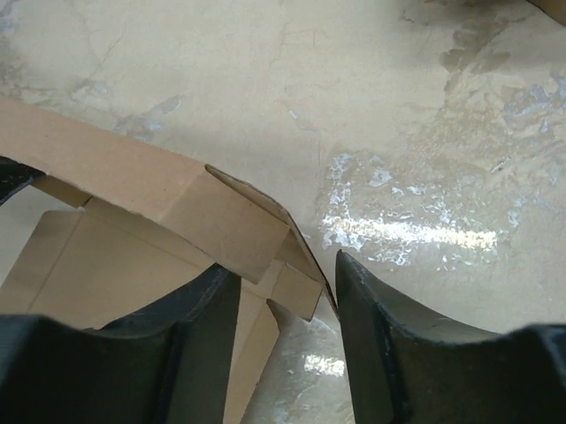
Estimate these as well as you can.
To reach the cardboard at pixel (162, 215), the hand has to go left.
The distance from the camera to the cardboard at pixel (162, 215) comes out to 12 centimeters.
